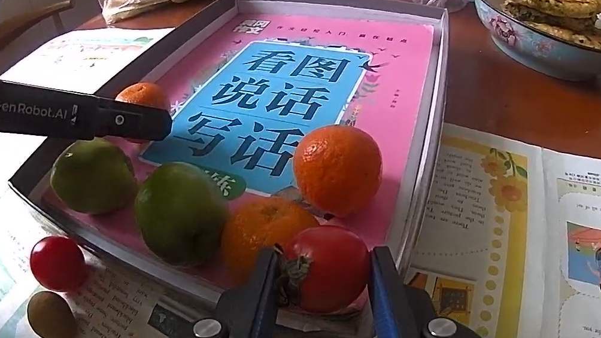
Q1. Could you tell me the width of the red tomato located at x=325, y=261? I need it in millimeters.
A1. 26

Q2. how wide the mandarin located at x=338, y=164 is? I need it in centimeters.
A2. 4.0

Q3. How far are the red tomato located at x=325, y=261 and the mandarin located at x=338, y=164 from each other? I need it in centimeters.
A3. 6.0

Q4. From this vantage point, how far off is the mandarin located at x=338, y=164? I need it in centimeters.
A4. 15.9

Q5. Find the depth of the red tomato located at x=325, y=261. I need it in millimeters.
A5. 106

